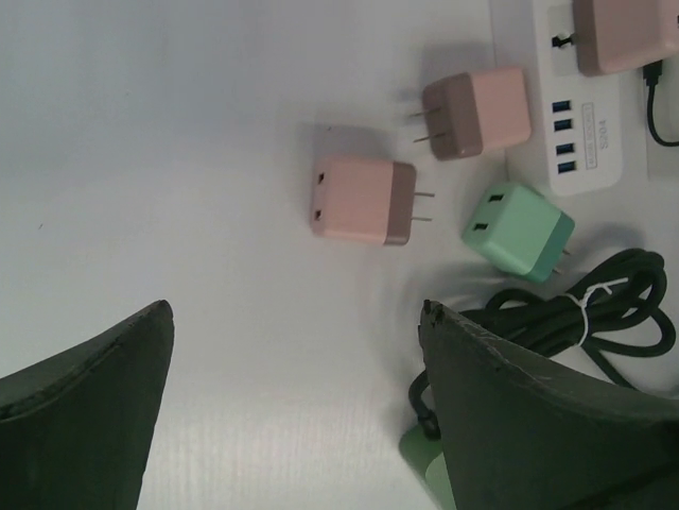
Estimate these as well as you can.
From the camera's view, does the gripper sit left or right of the teal adapter at <518, 233>?
left
is the gripper left of the white power strip at <568, 162>?
yes
with the gripper stationary, does the plug at <474, 101> need to move left to line up with it?
yes
For the teal adapter at <518, 233> to reach the plug at <474, 101>, which vertical direction in the image does it need to move?
up
